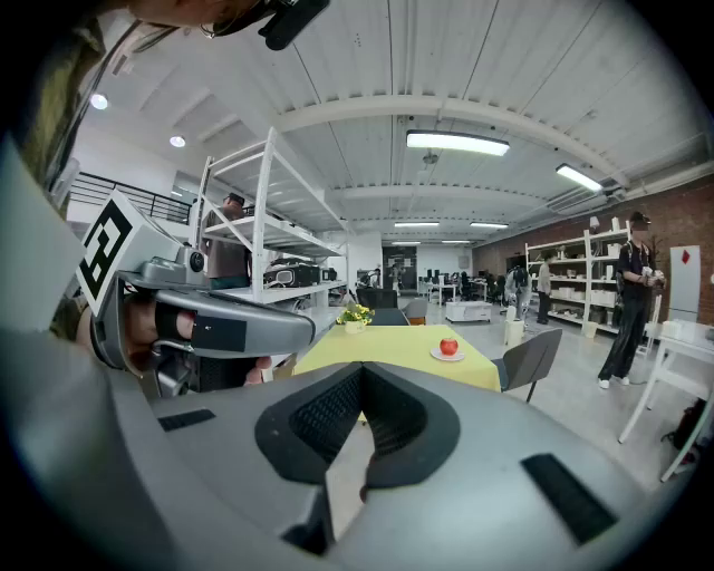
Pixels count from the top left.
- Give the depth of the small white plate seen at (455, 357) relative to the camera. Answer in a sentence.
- I'd estimate 0.65 metres.
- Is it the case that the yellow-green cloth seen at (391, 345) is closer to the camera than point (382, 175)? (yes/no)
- Yes
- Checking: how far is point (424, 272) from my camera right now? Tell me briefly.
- 5.76 metres or so.
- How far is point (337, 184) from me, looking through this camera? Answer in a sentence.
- Point (337, 184) sits about 3.13 metres away.
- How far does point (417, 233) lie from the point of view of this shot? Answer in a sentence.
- It's roughly 5.69 metres from the lens.
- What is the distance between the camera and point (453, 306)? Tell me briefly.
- Roughly 3.55 metres.
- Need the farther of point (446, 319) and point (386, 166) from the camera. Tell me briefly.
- Farther: point (446, 319)
